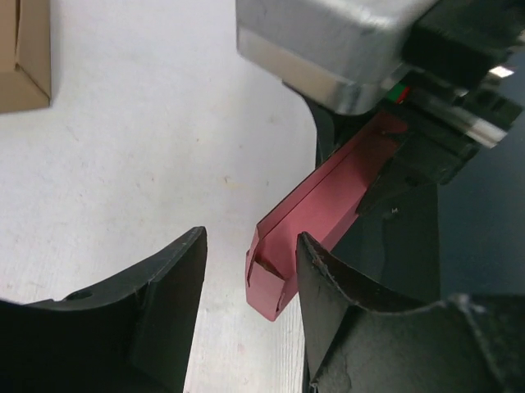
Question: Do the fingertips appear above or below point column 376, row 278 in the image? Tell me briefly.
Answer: The fingertips appear above point column 376, row 278 in the image.

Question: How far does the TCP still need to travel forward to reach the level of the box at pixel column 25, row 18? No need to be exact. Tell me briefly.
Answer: 12in from the fingertips.

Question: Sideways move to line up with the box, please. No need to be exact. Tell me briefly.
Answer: 11in left to line up with the box.

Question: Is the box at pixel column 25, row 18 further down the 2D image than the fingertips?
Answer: No.

